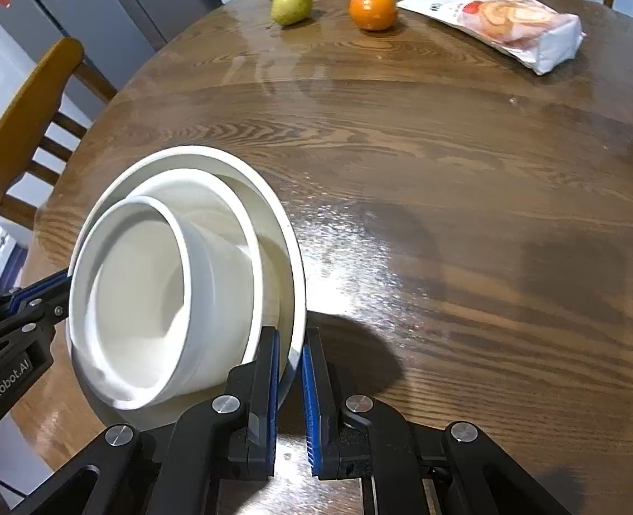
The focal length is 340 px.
- Range to the spot at pixel (213, 245)? Use inches.
= 4.7
- What is the distance between the camera and the spot at pixel (175, 157)? Use inches.
= 5.6
- What distance is the spot at pixel (361, 4) from the camera at? Use inches.
= 12.9
- does the spot at pixel (423, 326) sit closer to the lens than the spot at pixel (427, 89) does
Reply YES or NO.
= YES
- Please tell me the depth of the spot at pixel (530, 110) as seen from the camera. Use inches.
= 10.3
